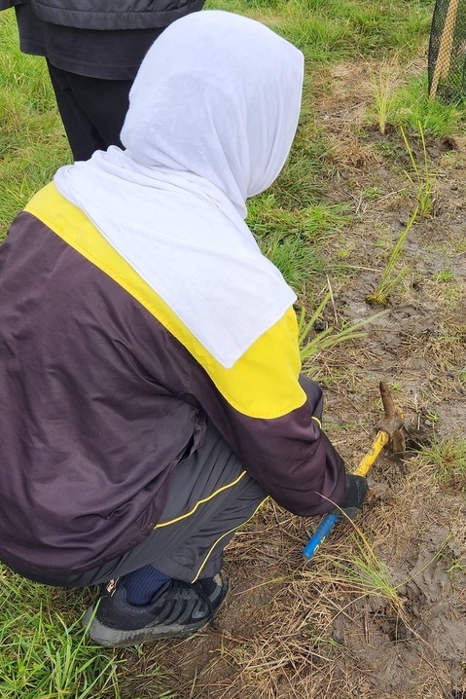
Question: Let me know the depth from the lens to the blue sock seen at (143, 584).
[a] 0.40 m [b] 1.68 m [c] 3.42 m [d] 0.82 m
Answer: b

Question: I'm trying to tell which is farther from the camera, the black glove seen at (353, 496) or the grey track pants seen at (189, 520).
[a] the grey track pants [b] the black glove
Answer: b

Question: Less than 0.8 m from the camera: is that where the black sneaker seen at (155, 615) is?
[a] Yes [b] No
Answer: b

